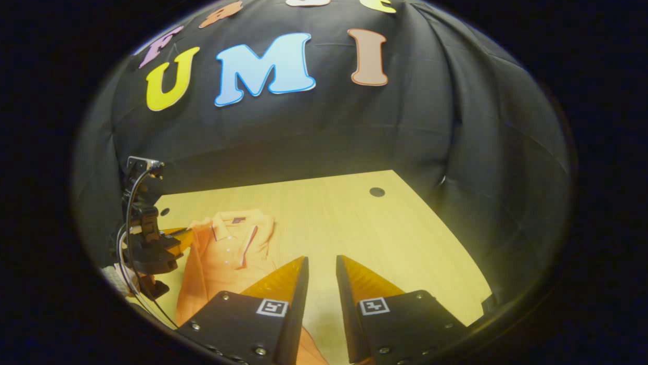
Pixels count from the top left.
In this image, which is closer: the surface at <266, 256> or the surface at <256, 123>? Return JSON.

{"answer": "surface at <266, 256>"}

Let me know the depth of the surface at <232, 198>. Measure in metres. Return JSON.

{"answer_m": 0.538}

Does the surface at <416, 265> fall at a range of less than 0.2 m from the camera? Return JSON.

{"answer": false}

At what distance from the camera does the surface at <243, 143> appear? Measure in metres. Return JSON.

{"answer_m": 0.524}

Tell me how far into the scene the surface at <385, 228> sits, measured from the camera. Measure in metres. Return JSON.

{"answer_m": 0.396}

